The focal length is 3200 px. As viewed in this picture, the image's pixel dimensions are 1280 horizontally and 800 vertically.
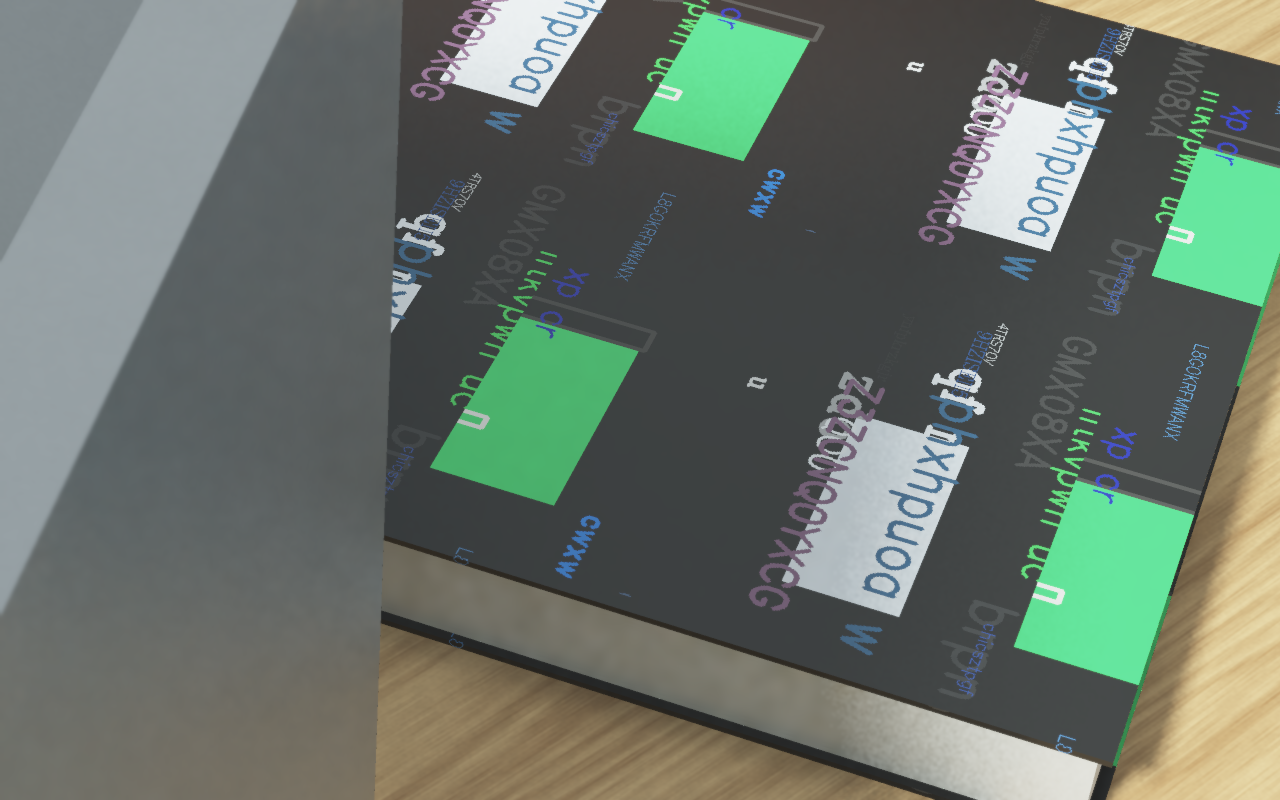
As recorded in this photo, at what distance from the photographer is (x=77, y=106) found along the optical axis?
323 mm

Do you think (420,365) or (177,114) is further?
(420,365)

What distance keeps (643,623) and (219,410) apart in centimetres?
17.0

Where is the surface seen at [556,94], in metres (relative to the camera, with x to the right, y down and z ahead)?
(-0.014, -0.050, 0.519)

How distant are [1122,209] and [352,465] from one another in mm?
200

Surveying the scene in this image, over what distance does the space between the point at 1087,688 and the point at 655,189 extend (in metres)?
0.117

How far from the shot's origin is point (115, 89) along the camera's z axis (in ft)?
0.863

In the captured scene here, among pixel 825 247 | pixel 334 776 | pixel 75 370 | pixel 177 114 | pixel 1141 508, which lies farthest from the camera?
pixel 825 247

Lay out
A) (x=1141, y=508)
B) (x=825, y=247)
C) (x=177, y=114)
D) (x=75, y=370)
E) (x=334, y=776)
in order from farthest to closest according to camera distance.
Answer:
(x=825, y=247), (x=1141, y=508), (x=334, y=776), (x=177, y=114), (x=75, y=370)

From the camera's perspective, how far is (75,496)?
0.763ft

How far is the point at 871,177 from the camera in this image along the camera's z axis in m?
0.510

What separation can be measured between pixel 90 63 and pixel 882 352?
0.608ft

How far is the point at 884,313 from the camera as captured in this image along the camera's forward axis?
0.485 meters

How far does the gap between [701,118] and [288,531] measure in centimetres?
21.5

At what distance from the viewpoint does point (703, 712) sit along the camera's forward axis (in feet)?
1.460

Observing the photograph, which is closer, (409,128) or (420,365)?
(420,365)

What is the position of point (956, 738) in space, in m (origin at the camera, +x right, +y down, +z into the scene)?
(0.043, 0.046, 0.431)

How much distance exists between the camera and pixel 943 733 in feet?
1.415

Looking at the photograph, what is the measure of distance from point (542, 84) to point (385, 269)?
18.4cm

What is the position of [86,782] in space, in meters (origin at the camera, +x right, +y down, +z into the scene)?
(-0.044, 0.030, 0.252)

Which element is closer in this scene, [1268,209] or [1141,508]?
[1141,508]

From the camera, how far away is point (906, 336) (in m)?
0.482

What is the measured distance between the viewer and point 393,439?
17.96 inches
